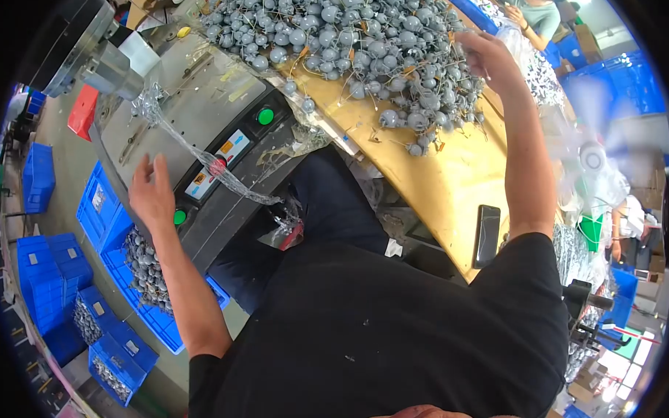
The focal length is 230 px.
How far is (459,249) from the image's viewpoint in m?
0.452

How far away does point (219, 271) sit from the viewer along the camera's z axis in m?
0.493

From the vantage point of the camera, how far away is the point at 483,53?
0.711 ft

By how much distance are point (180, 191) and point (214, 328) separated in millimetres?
268

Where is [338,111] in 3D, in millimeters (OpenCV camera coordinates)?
(9, -195, 420)

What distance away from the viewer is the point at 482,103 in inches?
17.95

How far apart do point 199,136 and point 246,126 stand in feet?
0.323

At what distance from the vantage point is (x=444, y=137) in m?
0.444

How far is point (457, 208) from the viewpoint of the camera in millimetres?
449

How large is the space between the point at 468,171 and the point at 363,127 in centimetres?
26.7

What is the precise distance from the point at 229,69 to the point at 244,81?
0.053 m

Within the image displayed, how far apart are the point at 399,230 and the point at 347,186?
828 mm

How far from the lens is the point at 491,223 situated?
0.454m

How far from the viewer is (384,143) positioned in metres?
0.422

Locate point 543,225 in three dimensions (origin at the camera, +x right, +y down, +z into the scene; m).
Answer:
(0.295, 0.019, 0.213)

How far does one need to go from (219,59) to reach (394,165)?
1.454 ft

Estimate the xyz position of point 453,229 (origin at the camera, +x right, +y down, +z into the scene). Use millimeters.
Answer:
(265, 43, 451)

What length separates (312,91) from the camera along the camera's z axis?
0.411m
